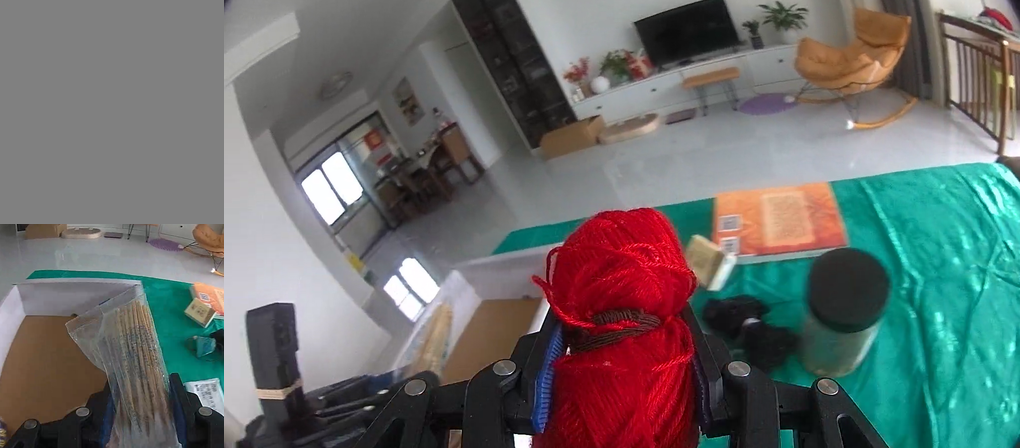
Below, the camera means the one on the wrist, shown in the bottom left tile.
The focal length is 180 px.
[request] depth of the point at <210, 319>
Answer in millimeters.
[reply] 404 mm
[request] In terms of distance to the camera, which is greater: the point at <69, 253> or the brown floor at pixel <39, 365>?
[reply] the point at <69, 253>
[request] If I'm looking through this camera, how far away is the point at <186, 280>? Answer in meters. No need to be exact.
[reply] 1.61 m
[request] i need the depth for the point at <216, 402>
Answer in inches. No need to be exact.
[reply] 11 in
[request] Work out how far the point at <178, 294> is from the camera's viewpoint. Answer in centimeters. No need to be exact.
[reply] 52 cm
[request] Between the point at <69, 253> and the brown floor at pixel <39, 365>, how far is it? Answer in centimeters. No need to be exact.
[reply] 194 cm
